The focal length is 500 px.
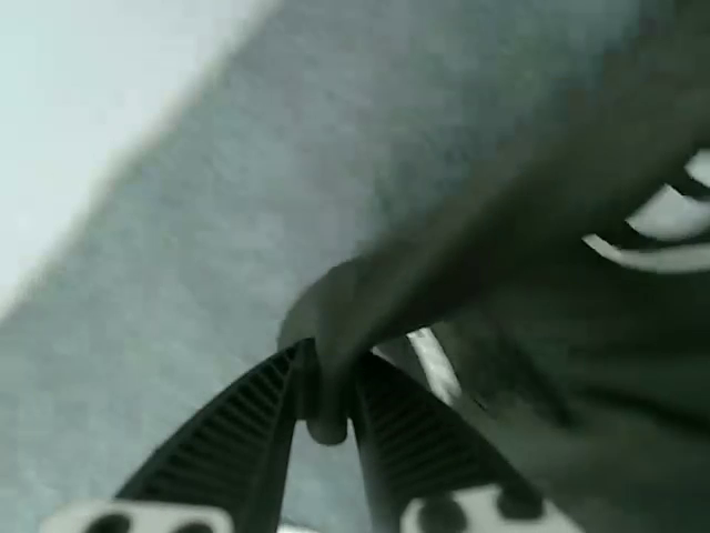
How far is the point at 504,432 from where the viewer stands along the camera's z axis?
0.708 feet

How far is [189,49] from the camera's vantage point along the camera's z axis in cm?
30.5

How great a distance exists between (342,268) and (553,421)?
12.1 cm

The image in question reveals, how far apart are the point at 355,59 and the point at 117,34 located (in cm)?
14.3

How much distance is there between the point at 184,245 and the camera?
0.306m

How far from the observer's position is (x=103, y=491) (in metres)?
0.319

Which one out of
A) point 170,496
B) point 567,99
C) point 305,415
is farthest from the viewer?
point 567,99

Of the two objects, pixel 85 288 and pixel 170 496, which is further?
pixel 85 288

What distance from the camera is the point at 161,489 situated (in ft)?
0.264

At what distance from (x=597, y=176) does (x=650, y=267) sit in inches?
1.64

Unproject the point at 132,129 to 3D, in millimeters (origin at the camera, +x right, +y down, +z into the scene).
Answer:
(-142, -89, 324)

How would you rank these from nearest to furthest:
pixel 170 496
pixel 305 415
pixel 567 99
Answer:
pixel 170 496
pixel 305 415
pixel 567 99

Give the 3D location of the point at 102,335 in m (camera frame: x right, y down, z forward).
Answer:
(-0.163, 0.044, 0.327)

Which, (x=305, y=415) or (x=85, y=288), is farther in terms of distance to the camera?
(x=85, y=288)

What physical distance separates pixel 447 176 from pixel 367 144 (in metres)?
0.047

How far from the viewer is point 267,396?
4.27 inches

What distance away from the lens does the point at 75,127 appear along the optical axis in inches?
12.14

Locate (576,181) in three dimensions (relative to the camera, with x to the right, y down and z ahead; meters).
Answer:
(0.085, -0.033, 0.191)

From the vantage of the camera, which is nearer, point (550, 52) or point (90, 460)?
point (550, 52)

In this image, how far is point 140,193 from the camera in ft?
1.061

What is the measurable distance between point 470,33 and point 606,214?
11.6cm

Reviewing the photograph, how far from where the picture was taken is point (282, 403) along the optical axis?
0.105m

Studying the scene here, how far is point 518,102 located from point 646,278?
0.321 ft
